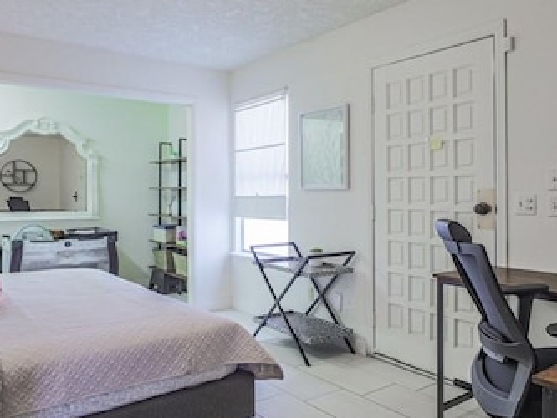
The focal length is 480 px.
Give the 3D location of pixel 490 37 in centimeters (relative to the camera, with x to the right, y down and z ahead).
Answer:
(125, -101, 278)

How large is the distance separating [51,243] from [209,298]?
1926mm

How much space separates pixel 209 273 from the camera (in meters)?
5.02

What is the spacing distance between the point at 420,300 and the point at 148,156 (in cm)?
431

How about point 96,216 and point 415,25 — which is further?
point 96,216

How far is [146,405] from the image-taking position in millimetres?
2021

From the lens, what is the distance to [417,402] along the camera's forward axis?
9.37 ft

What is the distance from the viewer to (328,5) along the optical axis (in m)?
3.30

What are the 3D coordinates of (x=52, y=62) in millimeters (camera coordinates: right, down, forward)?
(-1901, -1239, 4008)

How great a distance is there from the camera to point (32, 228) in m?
5.52

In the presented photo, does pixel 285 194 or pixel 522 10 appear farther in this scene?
pixel 285 194

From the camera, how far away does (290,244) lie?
165 inches

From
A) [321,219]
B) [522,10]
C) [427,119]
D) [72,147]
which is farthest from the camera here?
[72,147]

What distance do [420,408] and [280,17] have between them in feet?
9.08

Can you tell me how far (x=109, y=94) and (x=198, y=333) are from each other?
2.92 m

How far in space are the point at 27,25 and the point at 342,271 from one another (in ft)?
10.1

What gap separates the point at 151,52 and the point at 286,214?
76.2 inches

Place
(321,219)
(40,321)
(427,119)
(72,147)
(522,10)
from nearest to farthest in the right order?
(40,321) → (522,10) → (427,119) → (321,219) → (72,147)

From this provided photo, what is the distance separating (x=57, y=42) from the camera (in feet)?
13.2

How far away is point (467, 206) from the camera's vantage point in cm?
296

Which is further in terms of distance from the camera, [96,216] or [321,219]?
[96,216]

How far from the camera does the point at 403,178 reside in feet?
10.9

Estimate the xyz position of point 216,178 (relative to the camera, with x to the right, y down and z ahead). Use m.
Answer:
(-0.65, -0.33, 5.03)
